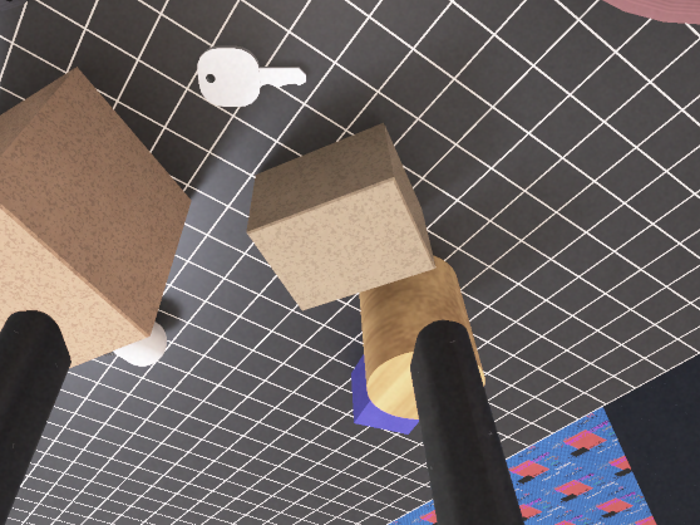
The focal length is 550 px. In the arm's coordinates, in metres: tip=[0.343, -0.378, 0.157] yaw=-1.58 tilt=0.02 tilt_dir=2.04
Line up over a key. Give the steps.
Key: at (240, 75)
Where the gripper would land: (281, 52)
Offset right in the picture ≈ -0.017 m
Offset up in the picture ≈ -0.009 m
Picture right, in the arm's axes = (cos(yaw), sin(yaw)) = (cos(-1.58), sin(-1.58)) = (-0.009, -1.000)
Picture up, in the arm's axes = (-sin(yaw), cos(yaw)) = (1.000, -0.009)
Move = offset right * picture right + offset up * picture up = -0.017 * (-0.009, -1.000) + (-0.009) * (1.000, -0.009) = (-0.009, 0.017) m
Target = tip + move = (0.343, -0.378) + (-0.009, 0.017) = (0.334, -0.361) m
Length of the move = sqrt((-0.009)^2 + 0.017^2) = 0.019 m
Lined up already (within 0.02 m)? 0.019 < 0.02, so yes
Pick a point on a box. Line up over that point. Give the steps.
Box: at (340, 220)
Where the gripper would land: (281, 52)
Offset right in the picture ≈ 0.025 m
Offset up in the picture ≈ -0.051 m
Picture right, in the arm's axes = (cos(yaw), sin(yaw)) = (cos(-1.58), sin(-1.58)) = (-0.009, -1.000)
Picture up, in the arm's axes = (-sin(yaw), cos(yaw)) = (1.000, -0.009)
Move = offset right * picture right + offset up * picture up = 0.025 * (-0.009, -1.000) + (-0.051) * (1.000, -0.009) = (-0.051, -0.025) m
Target = tip + move = (0.343, -0.378) + (-0.051, -0.025) = (0.292, -0.403) m
Length of the move = sqrt((-0.051)^2 + (-0.025)^2) = 0.057 m
Lined up already (within 0.02 m)? 0.057 >= 0.02, so no
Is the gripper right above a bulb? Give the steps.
Bulb: at (144, 348)
Where the gripper would land: (281, 52)
Offset right in the picture ≈ -0.075 m
Offset up in the picture ≈ -0.163 m
Picture right, in the arm's axes = (cos(yaw), sin(yaw)) = (cos(-1.58), sin(-1.58)) = (-0.009, -1.000)
Picture up, in the arm's axes = (-sin(yaw), cos(yaw)) = (1.000, -0.009)
Move = offset right * picture right + offset up * picture up = -0.075 * (-0.009, -1.000) + (-0.163) * (1.000, -0.009) = (-0.162, 0.076) m
Target = tip + move = (0.343, -0.378) + (-0.162, 0.076) = (0.181, -0.302) m
Length of the move = sqrt((-0.162)^2 + 0.076^2) = 0.179 m
Lined up (within 0.02 m)? 0.179 >= 0.02, so no
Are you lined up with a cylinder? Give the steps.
Cylinder: at (399, 329)
Where the gripper would land: (281, 52)
Offset right in the picture ≈ 0.056 m
Offset up in the picture ≈ -0.108 m
Picture right, in the arm's axes = (cos(yaw), sin(yaw)) = (cos(-1.58), sin(-1.58)) = (-0.009, -1.000)
Picture up, in the arm's axes = (-sin(yaw), cos(yaw)) = (1.000, -0.009)
Move = offset right * picture right + offset up * picture up = 0.056 * (-0.009, -1.000) + (-0.108) * (1.000, -0.009) = (-0.109, -0.055) m
Target = tip + move = (0.343, -0.378) + (-0.109, -0.055) = (0.234, -0.433) m
Length of the move = sqrt((-0.109)^2 + (-0.055)^2) = 0.122 m
Lined up (within 0.02 m)? 0.122 >= 0.02, so no
